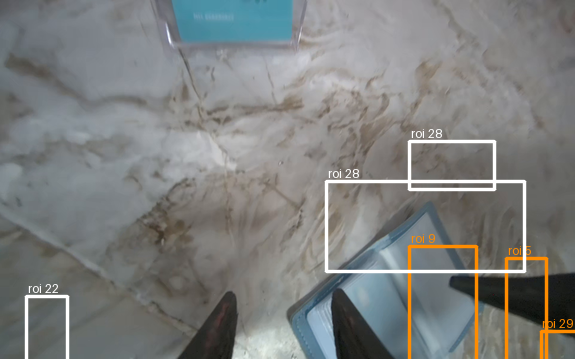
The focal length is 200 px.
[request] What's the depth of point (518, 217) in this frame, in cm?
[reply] about 24.6 cm
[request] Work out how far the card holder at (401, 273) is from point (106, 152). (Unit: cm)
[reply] about 22.2 cm
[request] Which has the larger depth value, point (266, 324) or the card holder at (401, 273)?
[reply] the card holder at (401, 273)
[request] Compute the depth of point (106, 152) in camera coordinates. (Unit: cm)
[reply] about 12.0 cm
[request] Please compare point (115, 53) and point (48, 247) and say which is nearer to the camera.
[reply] point (48, 247)
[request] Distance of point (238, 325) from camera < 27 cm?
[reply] yes
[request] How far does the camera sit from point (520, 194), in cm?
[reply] about 25.7 cm
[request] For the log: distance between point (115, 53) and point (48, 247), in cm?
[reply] about 11.5 cm
